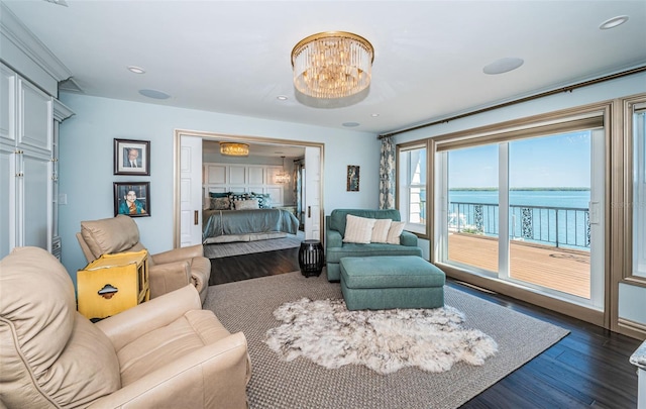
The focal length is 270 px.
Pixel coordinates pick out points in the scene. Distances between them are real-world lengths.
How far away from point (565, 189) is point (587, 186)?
216 mm

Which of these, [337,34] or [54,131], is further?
[54,131]

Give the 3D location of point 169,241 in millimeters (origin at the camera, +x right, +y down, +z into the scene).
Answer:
(-2192, 532, 3822)

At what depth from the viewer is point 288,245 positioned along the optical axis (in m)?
6.26

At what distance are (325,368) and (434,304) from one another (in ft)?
4.95

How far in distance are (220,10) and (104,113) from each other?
8.88 feet

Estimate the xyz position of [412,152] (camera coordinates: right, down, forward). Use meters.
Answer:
(1.69, -0.97, 5.07)

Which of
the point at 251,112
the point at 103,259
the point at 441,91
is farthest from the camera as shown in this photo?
the point at 251,112

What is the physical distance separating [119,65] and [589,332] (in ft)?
16.5

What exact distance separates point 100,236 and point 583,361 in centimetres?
407

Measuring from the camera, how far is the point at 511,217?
3.51 meters

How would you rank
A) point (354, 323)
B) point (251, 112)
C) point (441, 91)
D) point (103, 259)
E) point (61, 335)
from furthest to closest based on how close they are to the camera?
point (251, 112)
point (441, 91)
point (354, 323)
point (103, 259)
point (61, 335)

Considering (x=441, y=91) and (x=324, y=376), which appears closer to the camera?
(x=324, y=376)

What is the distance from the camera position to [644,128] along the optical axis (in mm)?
2436

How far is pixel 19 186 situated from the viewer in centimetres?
204

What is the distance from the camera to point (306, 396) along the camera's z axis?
1688mm

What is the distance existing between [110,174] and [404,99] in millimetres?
3893

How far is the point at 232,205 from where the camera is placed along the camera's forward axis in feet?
25.7

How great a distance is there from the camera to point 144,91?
3.18 metres

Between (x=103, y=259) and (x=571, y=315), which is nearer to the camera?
(x=103, y=259)

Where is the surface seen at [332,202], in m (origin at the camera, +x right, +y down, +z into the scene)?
(0.18, -0.04, 5.08)

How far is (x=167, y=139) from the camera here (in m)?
3.77

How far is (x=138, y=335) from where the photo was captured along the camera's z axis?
5.05 feet
